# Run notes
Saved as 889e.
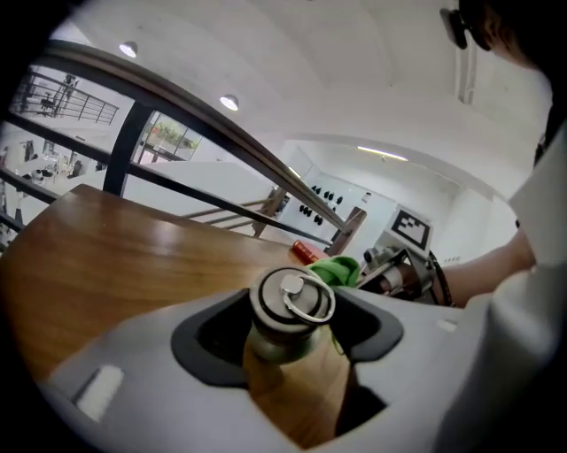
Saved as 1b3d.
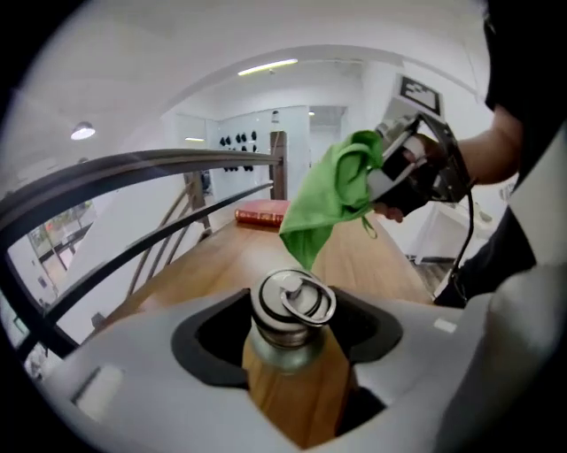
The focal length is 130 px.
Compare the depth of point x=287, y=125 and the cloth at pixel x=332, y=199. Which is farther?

point x=287, y=125

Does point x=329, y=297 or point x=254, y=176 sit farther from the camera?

point x=254, y=176

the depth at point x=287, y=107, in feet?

about 8.1 feet

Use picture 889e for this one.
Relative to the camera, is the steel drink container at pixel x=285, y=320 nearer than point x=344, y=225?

yes

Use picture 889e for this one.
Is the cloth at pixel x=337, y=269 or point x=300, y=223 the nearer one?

the cloth at pixel x=337, y=269

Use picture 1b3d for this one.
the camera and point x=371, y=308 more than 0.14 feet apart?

yes

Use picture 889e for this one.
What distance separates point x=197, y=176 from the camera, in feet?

about 4.7 feet

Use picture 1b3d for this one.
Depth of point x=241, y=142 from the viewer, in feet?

about 10.0 feet

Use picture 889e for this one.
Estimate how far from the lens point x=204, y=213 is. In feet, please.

about 5.4 feet

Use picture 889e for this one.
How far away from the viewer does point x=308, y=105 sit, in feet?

about 7.4 feet

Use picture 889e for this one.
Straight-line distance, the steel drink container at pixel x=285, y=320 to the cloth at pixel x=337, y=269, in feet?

about 0.2 feet

